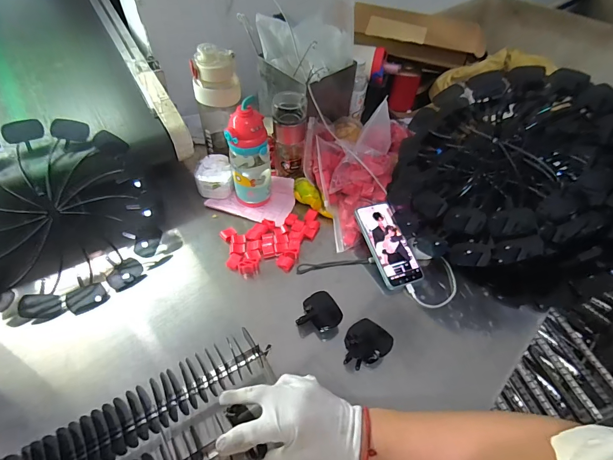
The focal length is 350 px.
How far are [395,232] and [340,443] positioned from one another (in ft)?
1.257

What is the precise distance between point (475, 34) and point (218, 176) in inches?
26.79

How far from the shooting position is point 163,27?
2.475 feet

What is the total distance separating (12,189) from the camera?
567mm

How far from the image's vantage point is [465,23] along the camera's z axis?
814mm

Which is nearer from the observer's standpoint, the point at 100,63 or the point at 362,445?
the point at 362,445

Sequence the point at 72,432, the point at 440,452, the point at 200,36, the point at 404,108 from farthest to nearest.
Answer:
1. the point at 404,108
2. the point at 200,36
3. the point at 72,432
4. the point at 440,452

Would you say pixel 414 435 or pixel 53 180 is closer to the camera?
pixel 414 435

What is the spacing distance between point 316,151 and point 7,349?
1.984 ft

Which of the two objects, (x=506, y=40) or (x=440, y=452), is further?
(x=506, y=40)

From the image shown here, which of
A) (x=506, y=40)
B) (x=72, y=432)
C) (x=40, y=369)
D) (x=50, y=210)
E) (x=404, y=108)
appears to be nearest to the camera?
(x=72, y=432)

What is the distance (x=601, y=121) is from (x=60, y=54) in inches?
40.35

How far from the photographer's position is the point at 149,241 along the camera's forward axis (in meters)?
0.712

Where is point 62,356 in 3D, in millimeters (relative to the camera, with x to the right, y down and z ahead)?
(-366, 191, 522)

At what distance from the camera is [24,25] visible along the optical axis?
2.410 ft

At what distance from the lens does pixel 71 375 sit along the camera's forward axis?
1.681ft

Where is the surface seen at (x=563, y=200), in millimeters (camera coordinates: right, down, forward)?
(422, -49, 570)

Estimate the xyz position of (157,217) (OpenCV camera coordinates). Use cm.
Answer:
(-31.2, -2.5, 72.5)

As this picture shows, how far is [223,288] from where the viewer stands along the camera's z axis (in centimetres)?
60.7

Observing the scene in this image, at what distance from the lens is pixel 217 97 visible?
66.0 centimetres

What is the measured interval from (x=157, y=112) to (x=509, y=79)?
67.4cm

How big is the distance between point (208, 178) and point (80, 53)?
37.9cm

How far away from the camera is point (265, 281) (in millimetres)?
621
